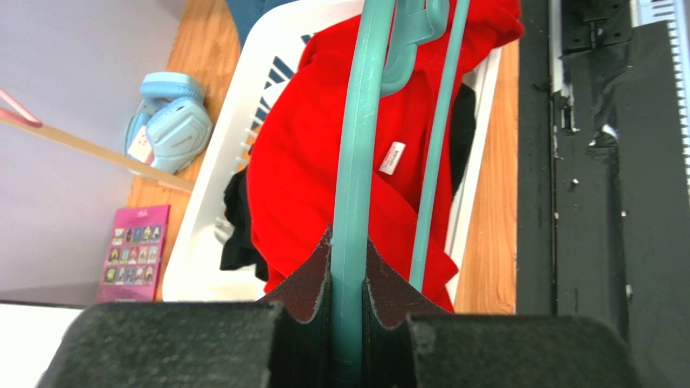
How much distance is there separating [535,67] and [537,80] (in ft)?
0.065

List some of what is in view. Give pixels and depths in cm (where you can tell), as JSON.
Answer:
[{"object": "t-shirt", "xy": [308, 162], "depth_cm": 29.3}, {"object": "hanger", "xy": [357, 162]}, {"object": "pink card", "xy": [133, 250], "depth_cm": 63.8}]

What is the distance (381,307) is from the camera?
0.074m

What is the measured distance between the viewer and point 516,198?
41.5 cm

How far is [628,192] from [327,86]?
333 millimetres

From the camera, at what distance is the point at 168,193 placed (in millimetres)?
654

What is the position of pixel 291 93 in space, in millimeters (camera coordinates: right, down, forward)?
(-53, -94, 315)

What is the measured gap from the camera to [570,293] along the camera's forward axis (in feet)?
1.197

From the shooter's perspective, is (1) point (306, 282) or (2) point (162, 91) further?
(2) point (162, 91)

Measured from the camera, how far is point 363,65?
0.304ft

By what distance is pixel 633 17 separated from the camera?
411 millimetres

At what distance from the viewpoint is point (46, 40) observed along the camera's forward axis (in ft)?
1.873

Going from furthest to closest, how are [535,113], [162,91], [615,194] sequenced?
[162,91], [535,113], [615,194]

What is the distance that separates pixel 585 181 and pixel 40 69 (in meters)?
0.810

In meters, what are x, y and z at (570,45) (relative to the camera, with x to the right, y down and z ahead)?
(0.273, -0.188, 0.428)

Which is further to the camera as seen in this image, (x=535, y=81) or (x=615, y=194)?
(x=535, y=81)

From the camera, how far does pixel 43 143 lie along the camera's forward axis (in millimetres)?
570

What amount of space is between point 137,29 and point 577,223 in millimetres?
847
